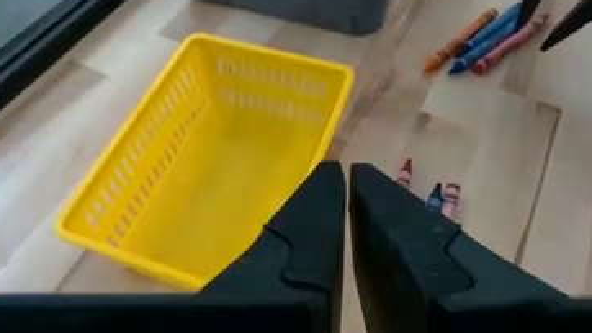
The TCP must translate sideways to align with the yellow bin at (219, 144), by 64 mm left.
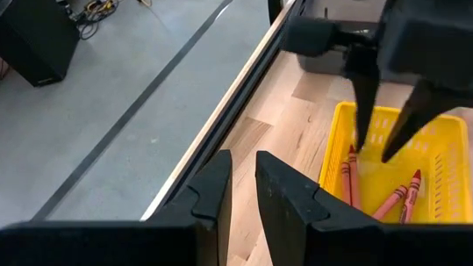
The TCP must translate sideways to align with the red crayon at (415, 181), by 188 mm right.
